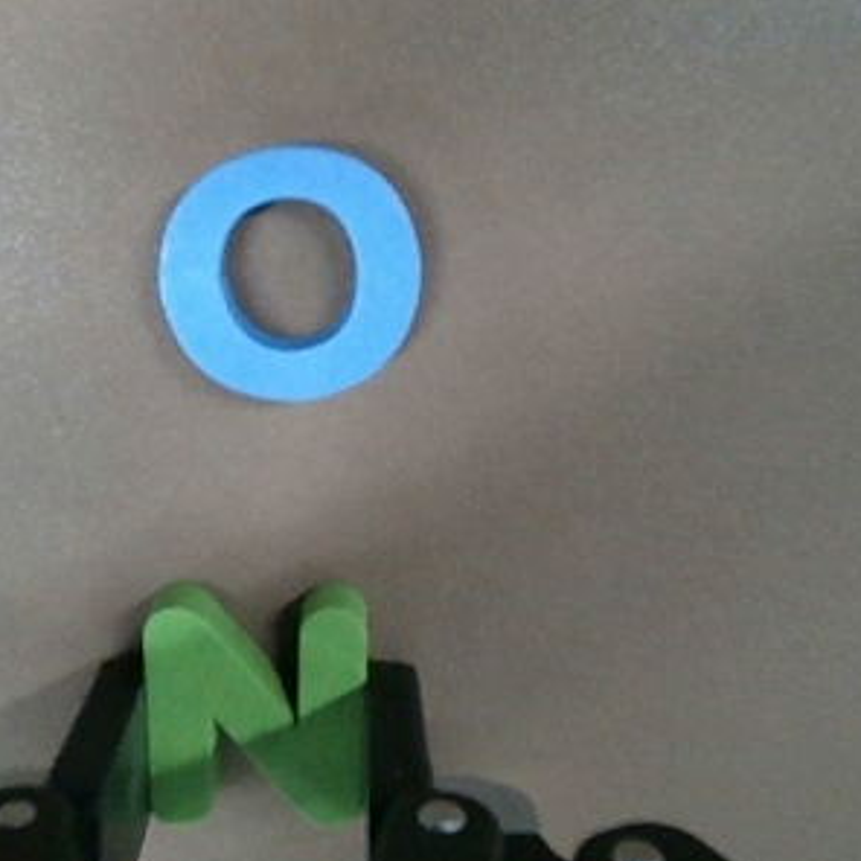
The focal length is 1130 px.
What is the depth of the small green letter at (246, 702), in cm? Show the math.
Real span ~ 2.8 cm
Edge pixels: (149, 702), (362, 702)
Span in the image = 362 - 149 = 213 px
Depth = focal length * real span / span in the image = 1130 * 2.8 / 213 = 14.9 cm
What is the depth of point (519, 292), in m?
0.149
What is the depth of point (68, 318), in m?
0.149
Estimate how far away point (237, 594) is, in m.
0.155
